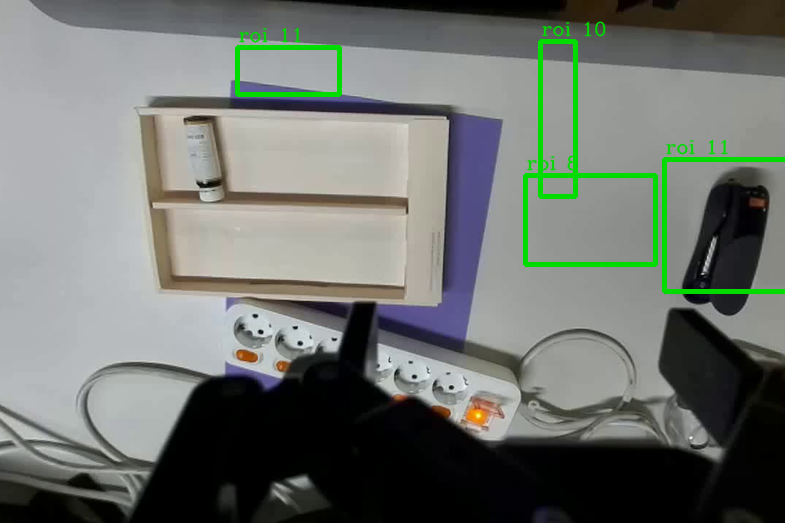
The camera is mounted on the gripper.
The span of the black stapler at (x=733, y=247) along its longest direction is 12 cm.
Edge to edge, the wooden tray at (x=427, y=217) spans 18 cm.
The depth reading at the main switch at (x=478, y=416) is 57 cm.
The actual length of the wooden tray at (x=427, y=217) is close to 29 cm.
